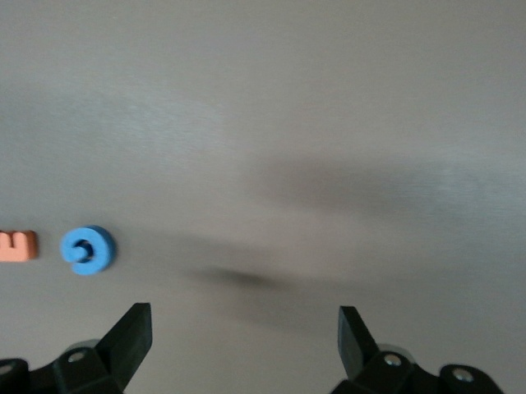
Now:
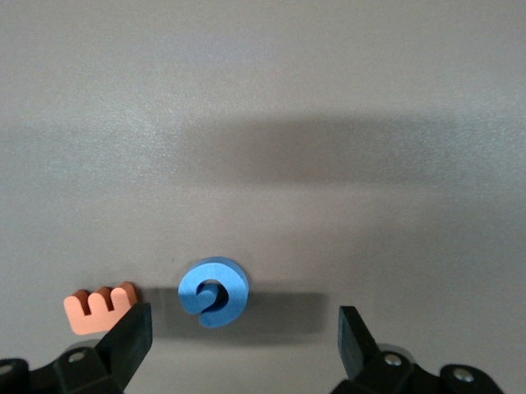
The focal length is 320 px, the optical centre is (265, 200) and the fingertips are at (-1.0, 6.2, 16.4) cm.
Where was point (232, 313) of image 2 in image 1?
[94, 266]
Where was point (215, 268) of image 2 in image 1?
[89, 232]
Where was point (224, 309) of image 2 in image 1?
[90, 263]
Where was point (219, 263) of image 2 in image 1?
[93, 230]
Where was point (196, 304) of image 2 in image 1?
[71, 254]
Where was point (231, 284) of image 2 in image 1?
[97, 246]
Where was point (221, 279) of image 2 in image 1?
[91, 241]
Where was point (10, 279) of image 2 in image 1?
out of view
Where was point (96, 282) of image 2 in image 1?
[8, 226]
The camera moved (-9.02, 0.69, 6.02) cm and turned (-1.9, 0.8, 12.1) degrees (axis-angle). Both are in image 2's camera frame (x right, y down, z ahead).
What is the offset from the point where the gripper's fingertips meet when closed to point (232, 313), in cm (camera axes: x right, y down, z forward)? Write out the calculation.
In image 1: (94, 266)
Lens distortion: small
Corrected for the turn = (94, 266) rotated by (1.9, -0.8, -12.1) degrees = (106, 290)
Disparity in x = 106 - 232 = -126 px
Pixels from centre = 106 - 265 = -159 px
Depth = (focal length * move right - pixels from centre * move ahead) / disparity = (320 * (-9.02) - (-159) * 6.02) / (-126) = (-2886.4 - (-957.18)) / (-126) = -1929.22 / (-126) = 15.3 cm
Right of the camera = (x - centre x) * depth / focal length = (232 - 265) * 15.3 / 320 = -1.6 cm
Down from the camera = (y - centre y) * depth / focal length = (313 - 200) * 15.3 / 320 = 5.4 cm
Offset = (right, down, depth) - fingertips = (-1.6, 5.4, 15.3) - (-1.0, 6.2, 16.4) = (-0.6, -0.8, -1.1) cm
If I closed now, would that point be between the fingertips? yes
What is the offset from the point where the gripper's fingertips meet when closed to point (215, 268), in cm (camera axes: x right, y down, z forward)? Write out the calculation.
In image 1: (89, 232)
Lens distortion: small
Corrected for the turn = (89, 232) rotated by (1.9, -0.8, -12.1) degrees = (94, 258)
Disparity in x = 94 - 215 = -121 px
Pixels from centre = 94 - 265 = -171 px
Depth = (focal length * move right - pixels from centre * move ahead) / disparity = (320 * (-9.02) - (-171) * 6.02) / (-121) = (-2886.4 - (-1029.42)) / (-121) = -1856.98 / (-121) = 15.3 cm
Right of the camera = (x - centre x) * depth / focal length = (215 - 265) * 15.3 / 320 = -2.4 cm
Down from the camera = (y - centre y) * depth / focal length = (268 - 200) * 15.3 / 320 = 3.3 cm
Offset = (right, down, depth) - fingertips = (-2.4, 3.3, 15.3) - (-1.0, 6.2, 16.4) = (-1.4, -2.9, -1.1) cm
If I closed now, would that point be between the fingertips? no
